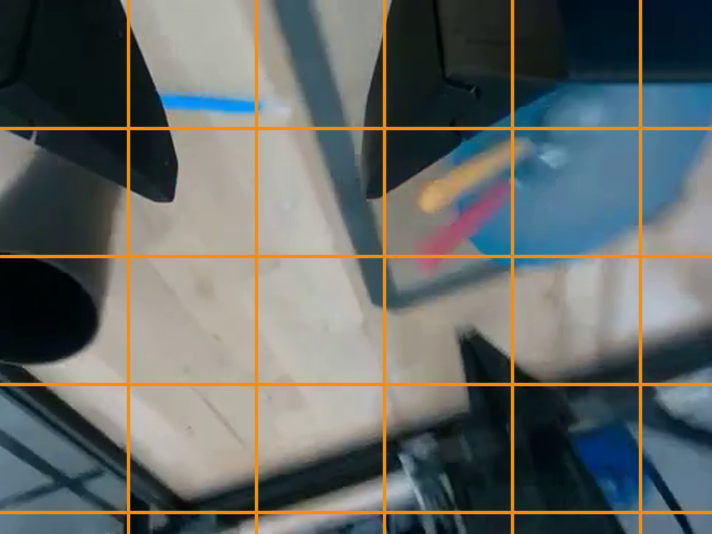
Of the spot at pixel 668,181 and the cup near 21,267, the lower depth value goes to the cup near 21,267.
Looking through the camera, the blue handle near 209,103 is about 298 mm away.
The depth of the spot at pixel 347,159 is 350 mm.
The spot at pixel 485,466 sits 336 mm from the camera.
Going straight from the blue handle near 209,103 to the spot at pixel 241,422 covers 357 mm.
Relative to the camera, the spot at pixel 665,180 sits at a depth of 354 mm.
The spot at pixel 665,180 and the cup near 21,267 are 427 mm apart.
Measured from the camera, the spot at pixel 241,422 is 522 mm away.
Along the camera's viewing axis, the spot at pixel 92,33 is 70 mm out.
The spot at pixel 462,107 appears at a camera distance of 65 mm.
